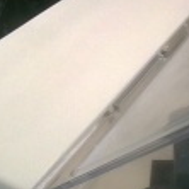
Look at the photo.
- Compute the norm of the vector from the spot at 60,45 to the cream back panel near 63,75.
- 2.2 cm
- What distance is the spot at 33,99 from the camera at?
- 14.8 cm
- i need the depth for the cream back panel near 63,75
- 15.8 cm
- In the actual world, the spot at 109,75 is how far from the spot at 74,111?
- 2.6 cm
